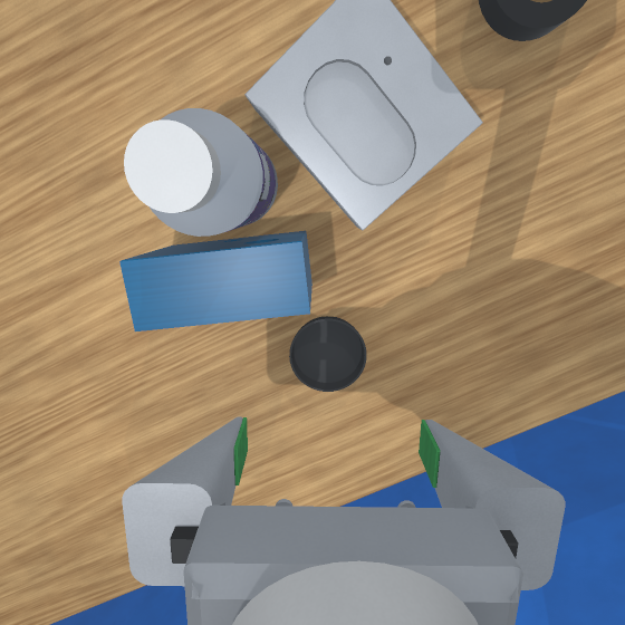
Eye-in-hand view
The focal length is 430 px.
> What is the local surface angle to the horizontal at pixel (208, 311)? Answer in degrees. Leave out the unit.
0
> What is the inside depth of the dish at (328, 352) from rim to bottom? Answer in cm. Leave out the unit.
1
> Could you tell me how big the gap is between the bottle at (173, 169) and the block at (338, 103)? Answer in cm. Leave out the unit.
1
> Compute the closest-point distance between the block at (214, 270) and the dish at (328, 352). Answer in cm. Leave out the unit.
2
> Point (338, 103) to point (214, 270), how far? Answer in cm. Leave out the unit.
11
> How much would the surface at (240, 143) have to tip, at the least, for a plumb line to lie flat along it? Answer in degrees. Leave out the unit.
27
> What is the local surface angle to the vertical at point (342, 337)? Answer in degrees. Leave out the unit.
90
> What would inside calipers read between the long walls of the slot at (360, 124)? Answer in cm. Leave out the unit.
4
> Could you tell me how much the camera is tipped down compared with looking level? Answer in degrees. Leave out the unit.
76
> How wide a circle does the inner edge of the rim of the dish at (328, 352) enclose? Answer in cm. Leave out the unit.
5
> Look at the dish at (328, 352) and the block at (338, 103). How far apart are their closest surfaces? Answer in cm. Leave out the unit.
6
